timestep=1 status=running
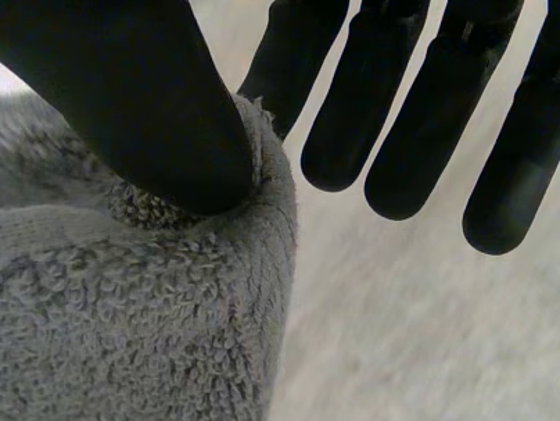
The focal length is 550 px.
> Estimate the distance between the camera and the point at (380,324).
64.3 cm
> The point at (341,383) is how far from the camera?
64.9 cm
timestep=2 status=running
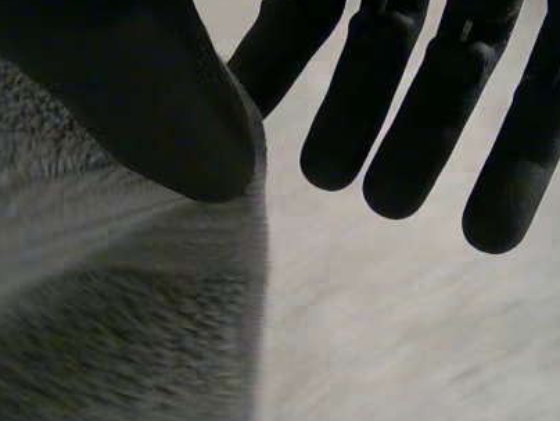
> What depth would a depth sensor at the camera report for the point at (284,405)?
54.5 cm
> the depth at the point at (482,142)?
81.4 cm
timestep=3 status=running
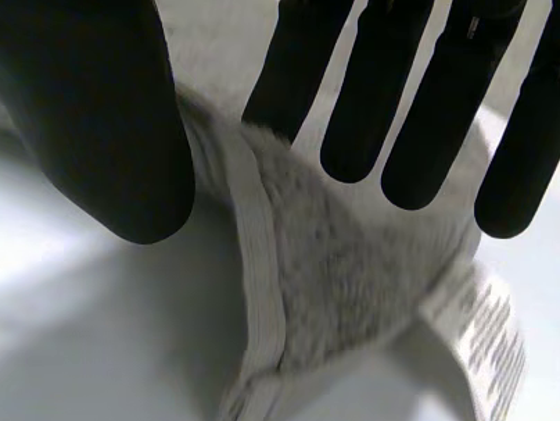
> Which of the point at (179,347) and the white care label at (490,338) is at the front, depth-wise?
The point at (179,347)
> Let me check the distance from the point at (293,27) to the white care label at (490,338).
11.2 cm
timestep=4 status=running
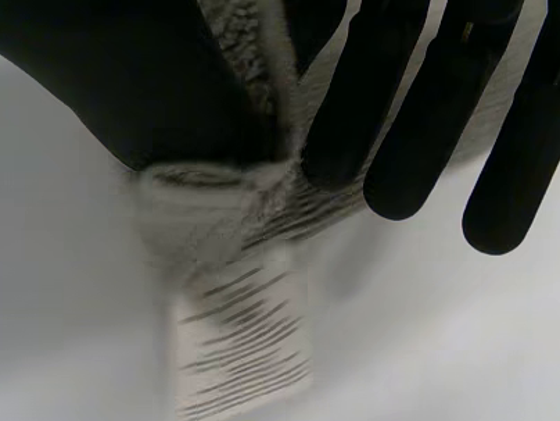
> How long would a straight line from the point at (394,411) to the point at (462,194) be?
8.4 cm
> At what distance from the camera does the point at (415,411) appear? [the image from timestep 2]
60.0 cm
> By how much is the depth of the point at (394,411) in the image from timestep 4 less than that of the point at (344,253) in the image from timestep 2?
45.4 cm
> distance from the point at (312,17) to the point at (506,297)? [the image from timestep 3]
12.4 cm
